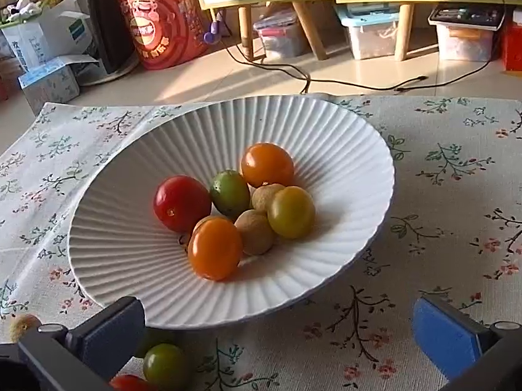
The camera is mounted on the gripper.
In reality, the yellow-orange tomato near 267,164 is 1.4 in wide.
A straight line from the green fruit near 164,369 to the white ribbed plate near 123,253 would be 3.4 in long.
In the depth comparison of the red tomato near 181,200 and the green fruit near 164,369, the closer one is the green fruit.
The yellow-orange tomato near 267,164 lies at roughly 11.4 in from the camera.
